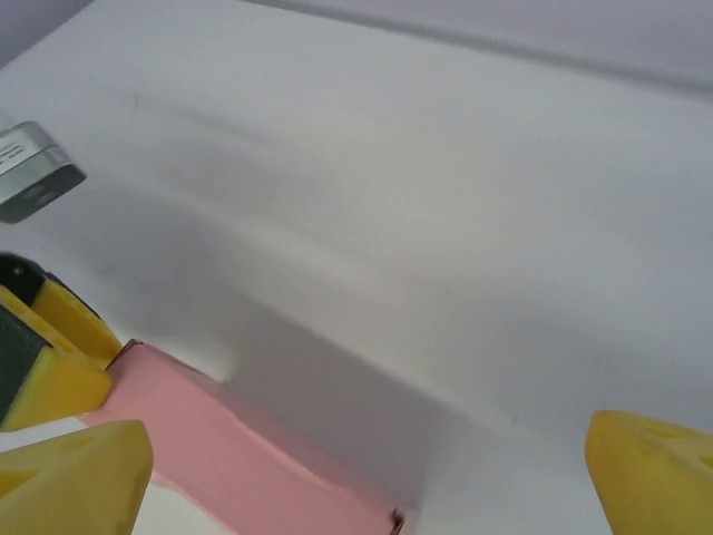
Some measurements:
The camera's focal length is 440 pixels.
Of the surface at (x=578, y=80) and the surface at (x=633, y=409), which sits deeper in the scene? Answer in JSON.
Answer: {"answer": "surface at (x=578, y=80)"}
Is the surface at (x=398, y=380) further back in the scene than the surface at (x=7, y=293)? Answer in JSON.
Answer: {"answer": true}
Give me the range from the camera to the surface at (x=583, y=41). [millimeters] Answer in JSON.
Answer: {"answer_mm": 390}
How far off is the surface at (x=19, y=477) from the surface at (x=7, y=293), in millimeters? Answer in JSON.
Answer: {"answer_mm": 162}
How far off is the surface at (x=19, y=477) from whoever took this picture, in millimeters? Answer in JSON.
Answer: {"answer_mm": 72}
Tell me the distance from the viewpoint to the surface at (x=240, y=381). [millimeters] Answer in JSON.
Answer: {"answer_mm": 294}
